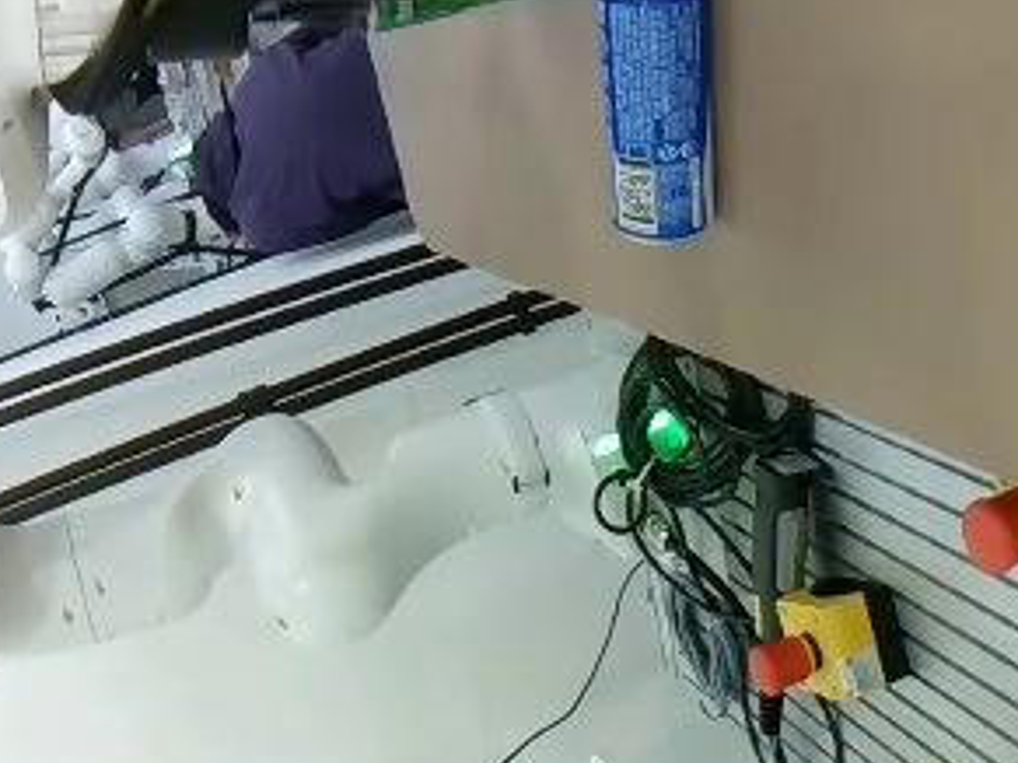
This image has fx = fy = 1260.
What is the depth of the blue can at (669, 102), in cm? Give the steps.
Physical span ≈ 5.1 cm
Edge pixels: (606, 104), (711, 101)
Span in the image = √((711 − 606)² + (104 − 101)²) = 105 px
Distance = focal length × physical span / span in the image = 1260 × 5.1 / 105 = 61.2 cm
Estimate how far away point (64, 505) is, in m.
1.627
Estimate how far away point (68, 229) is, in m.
2.961
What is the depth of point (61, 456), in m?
1.654
